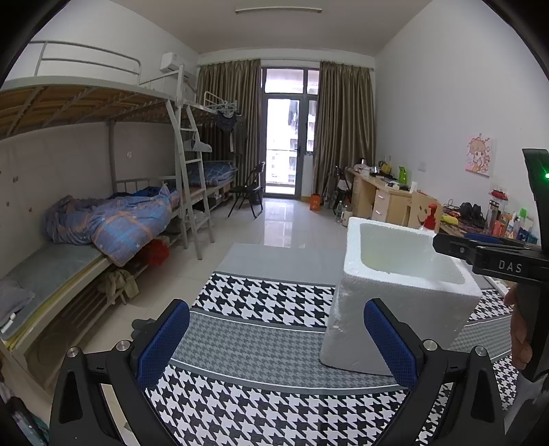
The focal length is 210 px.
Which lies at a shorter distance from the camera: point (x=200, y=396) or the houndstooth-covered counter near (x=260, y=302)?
Point (x=200, y=396).

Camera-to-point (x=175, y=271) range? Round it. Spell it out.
One hundred sixty-eight centimetres.

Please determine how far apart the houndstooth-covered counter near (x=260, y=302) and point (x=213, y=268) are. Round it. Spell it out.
One hundred fifty-one centimetres.

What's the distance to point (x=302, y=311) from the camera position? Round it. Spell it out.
Thirty-six centimetres.

